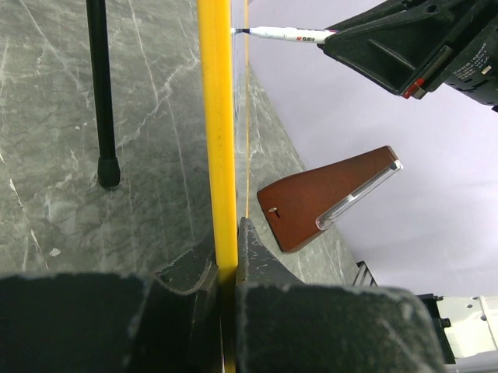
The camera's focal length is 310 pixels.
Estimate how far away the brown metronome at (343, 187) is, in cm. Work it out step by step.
Actual size ~ 20.1 cm
Opposite edges: (269, 224), (399, 160)
Apparent size = sqrt((399 - 269)**2 + (224 - 160)**2) = 145 px
Distance = focal length * actual size / apparent size = 310 * 20.1 / 145 = 43.0 cm
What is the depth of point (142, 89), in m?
0.380
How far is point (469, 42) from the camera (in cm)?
23.6
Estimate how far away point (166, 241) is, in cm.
30.1
